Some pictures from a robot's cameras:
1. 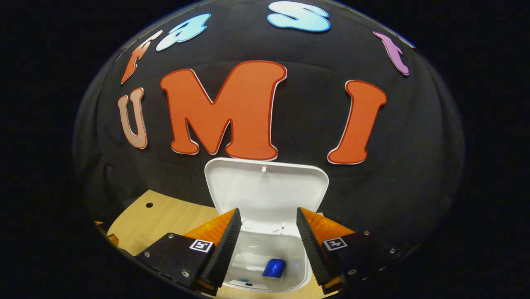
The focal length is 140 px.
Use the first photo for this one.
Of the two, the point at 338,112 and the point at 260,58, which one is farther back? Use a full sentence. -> Between the point at 260,58 and the point at 338,112, the one that lies farther from the camera is the point at 338,112.
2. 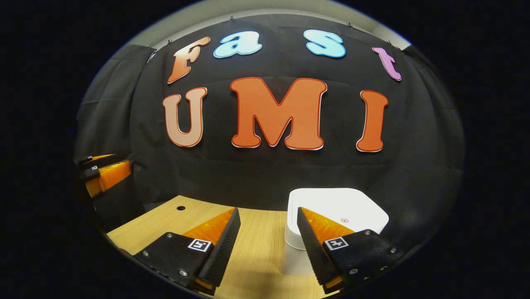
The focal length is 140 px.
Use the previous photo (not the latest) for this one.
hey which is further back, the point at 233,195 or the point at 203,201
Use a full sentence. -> Of the point at 233,195 and the point at 203,201, the camera is farther from the point at 203,201.
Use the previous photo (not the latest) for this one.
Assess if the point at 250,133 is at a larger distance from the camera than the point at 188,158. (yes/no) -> No
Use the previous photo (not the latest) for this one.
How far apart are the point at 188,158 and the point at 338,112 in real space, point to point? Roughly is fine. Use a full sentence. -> Between the point at 188,158 and the point at 338,112, the distance is 48 cm.
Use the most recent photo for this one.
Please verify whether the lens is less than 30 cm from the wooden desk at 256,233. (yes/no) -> No
